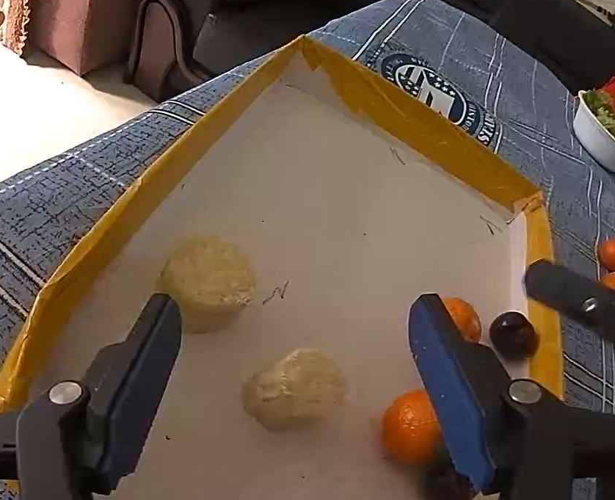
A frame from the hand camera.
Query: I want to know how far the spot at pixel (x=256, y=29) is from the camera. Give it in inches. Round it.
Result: 44
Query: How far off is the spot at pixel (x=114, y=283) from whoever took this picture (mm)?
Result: 182
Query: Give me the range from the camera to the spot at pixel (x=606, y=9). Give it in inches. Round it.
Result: 50
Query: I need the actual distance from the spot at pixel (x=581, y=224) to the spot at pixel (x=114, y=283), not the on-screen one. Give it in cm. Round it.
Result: 43
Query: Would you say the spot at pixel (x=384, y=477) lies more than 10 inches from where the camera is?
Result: No.
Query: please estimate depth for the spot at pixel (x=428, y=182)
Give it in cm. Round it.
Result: 33
